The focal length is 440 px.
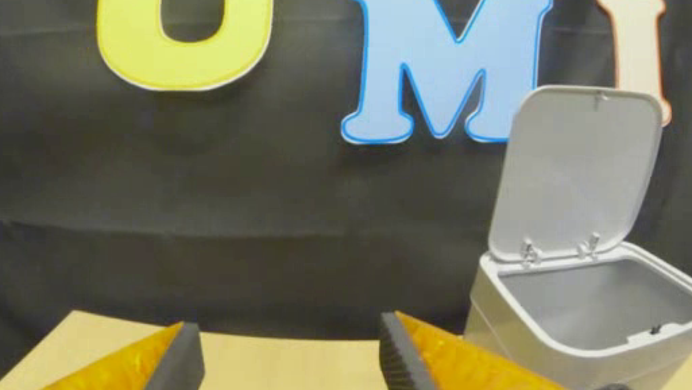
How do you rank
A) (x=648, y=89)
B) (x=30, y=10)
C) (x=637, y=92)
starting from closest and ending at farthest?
(x=637, y=92)
(x=30, y=10)
(x=648, y=89)

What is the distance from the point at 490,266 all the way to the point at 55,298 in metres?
0.815

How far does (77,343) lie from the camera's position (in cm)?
61.6

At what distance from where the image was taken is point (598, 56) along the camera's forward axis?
2.400 ft

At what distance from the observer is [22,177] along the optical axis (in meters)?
0.650

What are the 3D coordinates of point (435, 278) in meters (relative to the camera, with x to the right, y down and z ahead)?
(0.172, 0.184, 0.803)

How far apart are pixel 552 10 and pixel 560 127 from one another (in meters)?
0.457

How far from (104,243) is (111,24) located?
45.7cm

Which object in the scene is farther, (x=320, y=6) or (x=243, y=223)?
(x=243, y=223)

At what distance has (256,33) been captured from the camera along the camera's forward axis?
642 millimetres

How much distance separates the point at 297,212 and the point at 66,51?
0.528 meters

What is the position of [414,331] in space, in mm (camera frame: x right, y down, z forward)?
(25, 54, 142)

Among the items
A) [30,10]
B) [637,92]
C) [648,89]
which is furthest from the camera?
[648,89]

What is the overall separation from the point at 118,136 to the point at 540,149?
2.124ft

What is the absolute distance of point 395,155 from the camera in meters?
0.732

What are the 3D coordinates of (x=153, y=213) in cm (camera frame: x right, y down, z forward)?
(-33.8, 4.6, 71.0)

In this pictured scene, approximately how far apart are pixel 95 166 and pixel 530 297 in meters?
0.719

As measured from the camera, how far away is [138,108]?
2.150 ft

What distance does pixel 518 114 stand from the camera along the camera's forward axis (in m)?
0.404

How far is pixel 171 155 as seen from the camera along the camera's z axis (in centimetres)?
68.7

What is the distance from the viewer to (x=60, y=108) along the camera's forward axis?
2.060ft

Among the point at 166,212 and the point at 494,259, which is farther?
the point at 166,212

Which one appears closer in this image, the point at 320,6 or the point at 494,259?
the point at 494,259
